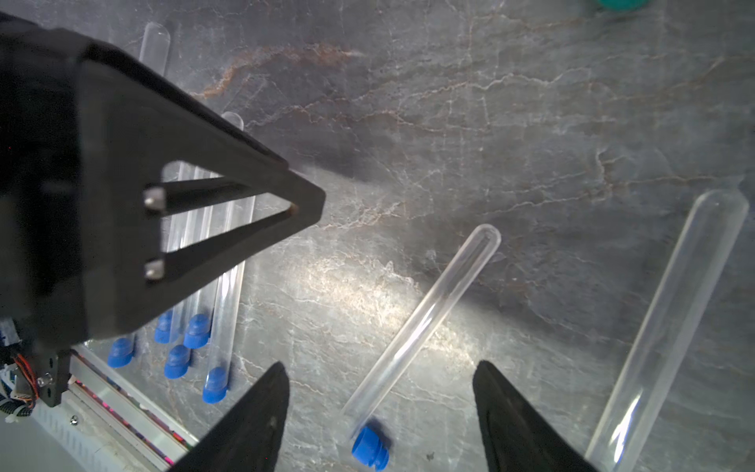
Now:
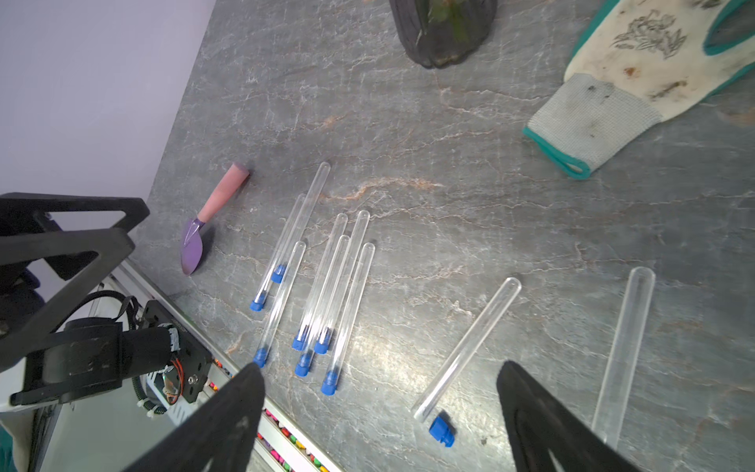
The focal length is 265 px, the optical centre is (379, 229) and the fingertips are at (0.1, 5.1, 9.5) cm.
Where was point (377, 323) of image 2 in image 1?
[273, 299]
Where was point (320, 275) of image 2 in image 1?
[178, 228]
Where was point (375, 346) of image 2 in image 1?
[274, 332]
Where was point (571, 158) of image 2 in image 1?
out of view
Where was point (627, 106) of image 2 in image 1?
out of view
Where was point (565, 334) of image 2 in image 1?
[561, 310]
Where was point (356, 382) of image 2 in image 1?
[254, 381]
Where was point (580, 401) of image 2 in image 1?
[573, 406]
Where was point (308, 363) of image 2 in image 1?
[183, 358]
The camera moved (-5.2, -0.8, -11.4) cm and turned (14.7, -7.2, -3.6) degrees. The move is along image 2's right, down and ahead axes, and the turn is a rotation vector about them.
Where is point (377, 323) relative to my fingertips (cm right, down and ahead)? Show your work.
Same point in image 1: (273, 299)
Lens distortion: small
With the camera's turn undone = (273, 299) rotated by (-14.7, 7.2, 3.6) degrees = (295, 367)
Parallax in x = 295 − 377 = -82 px
Pixels from centre = 295 − 379 = -84 px
Depth = (focal length × move right − pixels from centre × move ahead) ÷ parallax = (265 × (-5.2) − (-84) × (-11.4)) ÷ (-82) = (-1378 − 957.6) ÷ (-82) = -2335.6 ÷ (-82) = 28.5 cm
Right of the camera ≈ -0.3 cm
Down from the camera ≈ 9.4 cm
From the fingertips = (right, down, depth) − fingertips = (-0.3, 9.4, 28.5) − (0.1, 5.1, 9.5) = (-0.4, 4.3, 19.0) cm
Between the fingers? no
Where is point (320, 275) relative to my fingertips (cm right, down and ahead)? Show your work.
Same point in image 1: (178, 228)
Lens distortion: small
With the camera's turn undone = (178, 228) rotated by (-14.7, 7.2, 3.6) degrees = (220, 284)
Parallax in x = 220 − 320 = -100 px
Pixels from centre = 220 − 379 = -159 px
Depth = (focal length × move right − pixels from centre × move ahead) ÷ parallax = (265 × (-5.2) − (-159) × (-11.4)) ÷ (-100) = (-1378 − 1812.6) ÷ (-100) = -3190.6 ÷ (-100) = 31.9 cm
Right of the camera ≈ -7.1 cm
Down from the camera ≈ 5.1 cm
From the fingertips = (right, down, depth) − fingertips = (-7.1, 5.1, 31.9) − (0.1, 5.1, 9.5) = (-7.2, 0.0, 22.4) cm
Between the fingers? no
